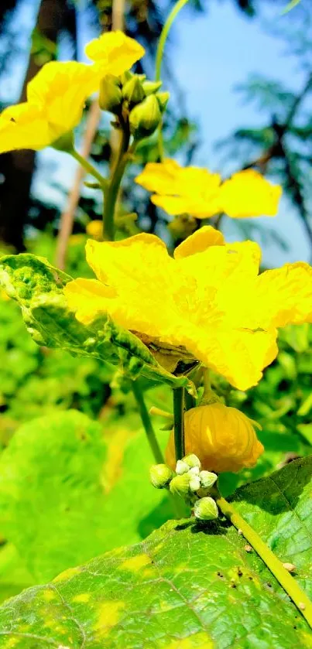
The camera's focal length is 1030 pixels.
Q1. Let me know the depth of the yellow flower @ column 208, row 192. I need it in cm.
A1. 50.7 centimetres.

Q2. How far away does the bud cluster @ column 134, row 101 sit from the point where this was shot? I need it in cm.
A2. 41.3 centimetres.

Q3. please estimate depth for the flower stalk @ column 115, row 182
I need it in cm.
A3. 41.9 centimetres.

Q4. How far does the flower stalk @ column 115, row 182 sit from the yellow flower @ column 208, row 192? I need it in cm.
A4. 9.8 centimetres.

